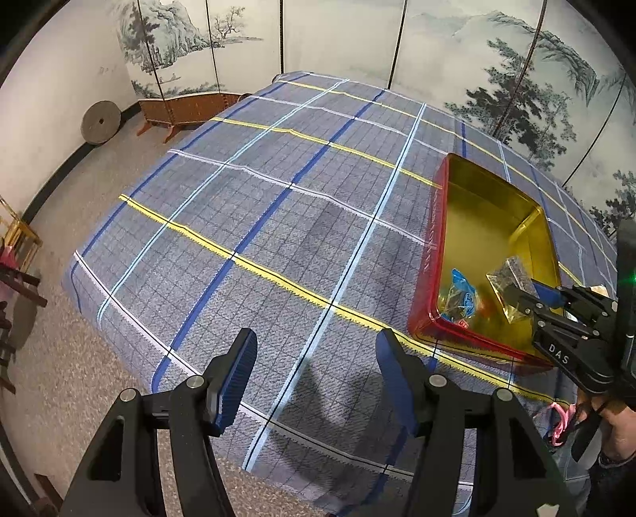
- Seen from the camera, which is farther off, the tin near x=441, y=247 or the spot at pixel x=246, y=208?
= spot at pixel x=246, y=208
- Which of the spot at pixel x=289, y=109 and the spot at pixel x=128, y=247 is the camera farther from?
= spot at pixel x=289, y=109
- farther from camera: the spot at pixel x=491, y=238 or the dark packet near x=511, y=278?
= spot at pixel x=491, y=238
